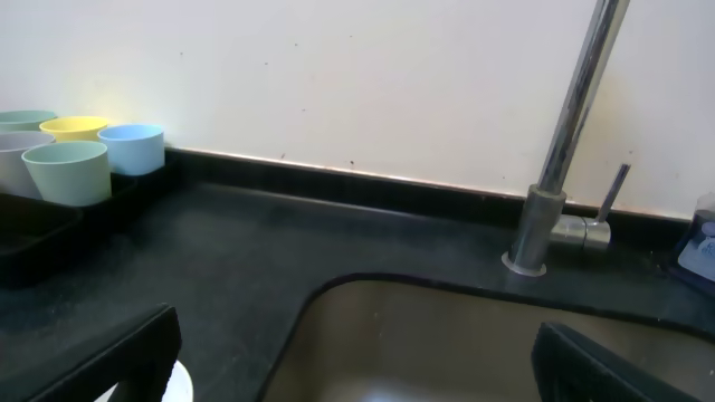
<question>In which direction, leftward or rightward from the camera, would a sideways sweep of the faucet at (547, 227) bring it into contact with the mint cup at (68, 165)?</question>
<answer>leftward</answer>
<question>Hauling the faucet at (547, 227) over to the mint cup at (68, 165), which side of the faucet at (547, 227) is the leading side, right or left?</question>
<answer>left</answer>
